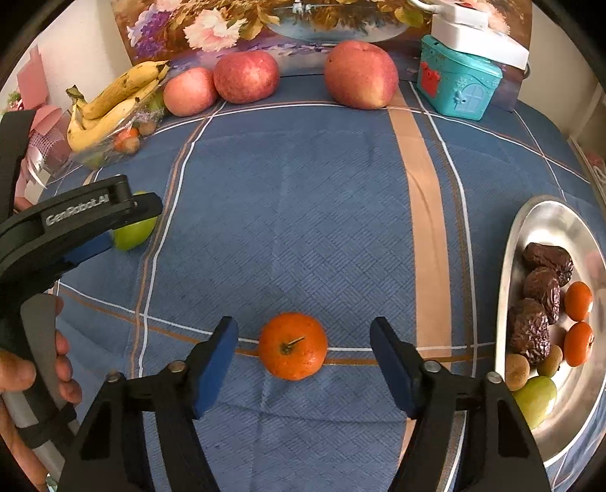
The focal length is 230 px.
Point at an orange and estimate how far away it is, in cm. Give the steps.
Position in the image: (293, 342)
Endpoints: (260, 335), (325, 357)
Size in the image = sqrt((325 - 260)^2 + (357 - 335)^2) = 69 px
Actual size: about 3.3 cm
Depth = focal length * actual size / size in the image = 230 * 3.3 / 69 = 11.0 cm
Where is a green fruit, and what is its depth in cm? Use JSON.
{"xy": [131, 236], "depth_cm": 14.8}
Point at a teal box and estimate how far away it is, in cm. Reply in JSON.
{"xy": [451, 91], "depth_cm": 14.8}
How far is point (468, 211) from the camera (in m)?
0.13
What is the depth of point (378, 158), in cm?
15.7
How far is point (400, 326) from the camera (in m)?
0.12
